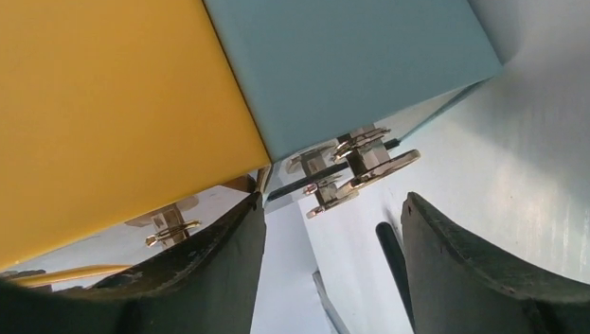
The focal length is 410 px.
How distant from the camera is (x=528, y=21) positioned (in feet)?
0.323

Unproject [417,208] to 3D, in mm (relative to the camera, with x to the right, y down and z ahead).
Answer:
(37, 13, 122)

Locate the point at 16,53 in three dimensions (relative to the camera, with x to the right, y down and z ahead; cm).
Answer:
(-5.9, -2.5, 9.2)

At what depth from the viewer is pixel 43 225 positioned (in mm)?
89

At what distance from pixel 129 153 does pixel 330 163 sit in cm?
6.2

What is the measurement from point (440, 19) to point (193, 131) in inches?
2.93

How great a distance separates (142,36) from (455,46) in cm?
8.1

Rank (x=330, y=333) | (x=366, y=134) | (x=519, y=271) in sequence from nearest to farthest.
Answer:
(x=519, y=271) → (x=366, y=134) → (x=330, y=333)

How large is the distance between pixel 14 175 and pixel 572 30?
0.127 metres

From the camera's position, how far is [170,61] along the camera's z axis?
9.6 centimetres

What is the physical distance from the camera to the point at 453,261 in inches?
3.27

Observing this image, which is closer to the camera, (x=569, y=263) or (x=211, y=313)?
(x=211, y=313)

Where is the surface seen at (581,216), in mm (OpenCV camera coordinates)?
(80, 14, 106)

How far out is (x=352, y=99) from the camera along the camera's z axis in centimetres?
9.9

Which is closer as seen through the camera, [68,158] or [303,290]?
[68,158]

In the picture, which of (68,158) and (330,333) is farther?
(330,333)

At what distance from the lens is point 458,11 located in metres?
0.113

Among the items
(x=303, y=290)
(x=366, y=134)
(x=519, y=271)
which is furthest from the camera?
(x=303, y=290)

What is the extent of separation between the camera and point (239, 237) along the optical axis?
10.9 cm

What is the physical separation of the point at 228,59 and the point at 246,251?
0.174 ft

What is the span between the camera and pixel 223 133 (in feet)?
0.312

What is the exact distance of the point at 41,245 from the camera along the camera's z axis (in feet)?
0.292

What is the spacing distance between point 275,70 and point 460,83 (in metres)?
0.052
